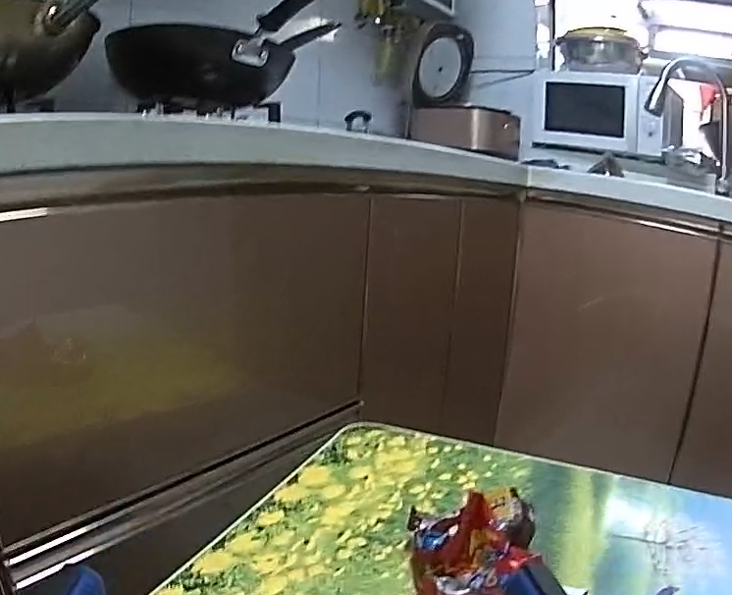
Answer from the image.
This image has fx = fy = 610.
| red snack wrapper in view | yes |
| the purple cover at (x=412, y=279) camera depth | not visible |
